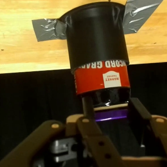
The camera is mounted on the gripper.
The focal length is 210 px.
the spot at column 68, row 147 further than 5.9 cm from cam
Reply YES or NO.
YES
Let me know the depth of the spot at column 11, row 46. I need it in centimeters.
about 33.8 cm
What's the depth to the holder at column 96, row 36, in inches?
about 9.8 in
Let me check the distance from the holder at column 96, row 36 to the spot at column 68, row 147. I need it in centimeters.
about 16.4 cm
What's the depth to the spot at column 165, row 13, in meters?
about 0.312 m
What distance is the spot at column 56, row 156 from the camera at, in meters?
about 0.116 m
